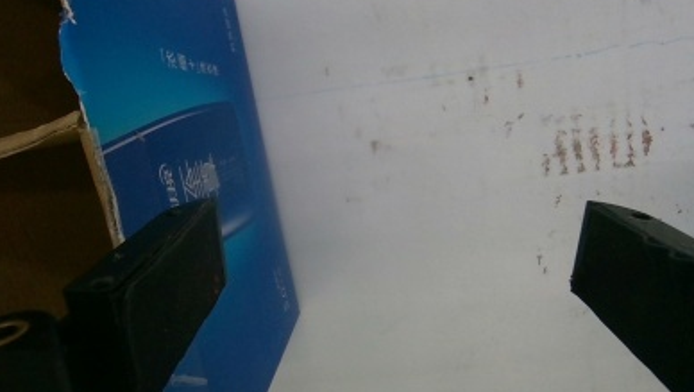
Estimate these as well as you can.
Prompt: Of the two, the point at (x=186, y=301) and the point at (x=126, y=9), which is closest to the camera?
Response: Pretty sure it's the point at (x=186, y=301).

Prompt: depth from camera for the point at (x=29, y=119)
(Unit: centimeters) No need to be exact.
Response: It's about 20 cm away.

Prompt: For my depth test, please say which of the point at (x=20, y=83) and the point at (x=115, y=111) is the farther object.
Response: That's the point at (x=20, y=83).

Prompt: depth of the point at (x=122, y=85)
(Unit: centimeters) No need to be exact.
Response: The camera is 12 cm from the point at (x=122, y=85).

Prompt: What depth does the camera see the point at (x=154, y=29) at? (Unit: centimeters) No need to be exact.
Response: About 15 cm.

Prompt: Taking depth into account, what's the distance between the point at (x=20, y=83) and the point at (x=115, y=111)? (Unit: centimeters) No need to be exact.
Response: They're about 13 cm apart.

